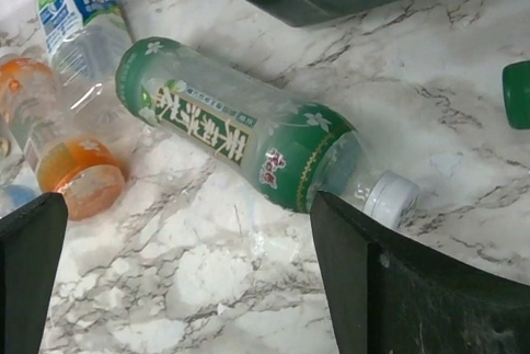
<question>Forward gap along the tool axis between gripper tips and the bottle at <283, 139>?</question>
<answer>That'd be 3.3 in.</answer>
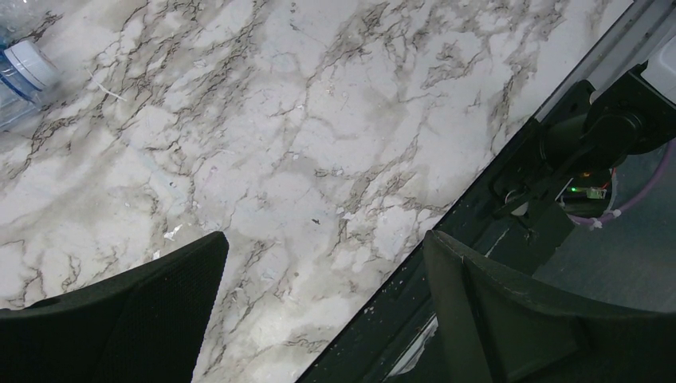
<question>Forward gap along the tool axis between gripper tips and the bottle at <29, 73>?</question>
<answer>That'd be 5.9 in.</answer>
